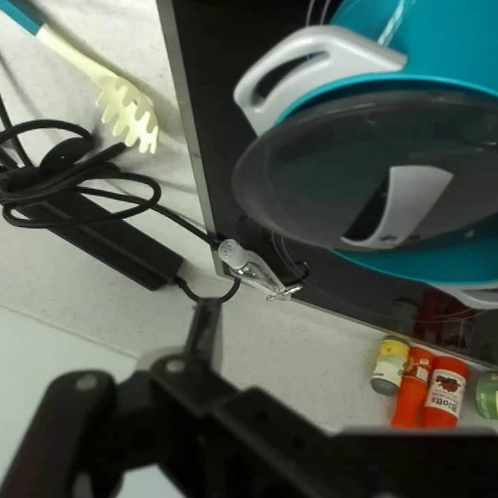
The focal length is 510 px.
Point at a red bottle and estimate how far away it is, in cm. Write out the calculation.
Pixel: (444, 392)
Edge pixels: (428, 390), (462, 398)
Size in pixels = sqrt((462 - 428)^2 + (398 - 390)^2) = 35 px
Physical size ≈ 3.1 cm
Distance from the camera = focal length * physical size / size in pixels = 510 * 3.1 / 35 = 45.2 cm
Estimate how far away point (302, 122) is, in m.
0.15
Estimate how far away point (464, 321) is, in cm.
41.3
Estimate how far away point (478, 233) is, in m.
0.20
